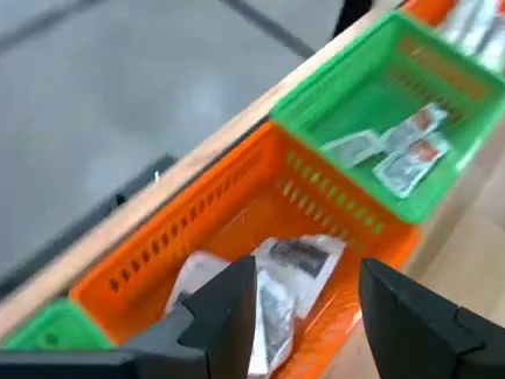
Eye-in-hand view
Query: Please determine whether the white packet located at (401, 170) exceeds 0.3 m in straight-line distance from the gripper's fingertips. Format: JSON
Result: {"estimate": false}
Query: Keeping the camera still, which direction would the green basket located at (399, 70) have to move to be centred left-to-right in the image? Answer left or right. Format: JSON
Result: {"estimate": "left"}
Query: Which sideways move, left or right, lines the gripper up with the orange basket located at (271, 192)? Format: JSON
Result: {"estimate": "left"}
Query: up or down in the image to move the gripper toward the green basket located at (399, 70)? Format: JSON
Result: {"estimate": "up"}
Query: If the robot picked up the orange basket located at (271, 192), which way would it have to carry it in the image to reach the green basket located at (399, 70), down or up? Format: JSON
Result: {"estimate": "up"}
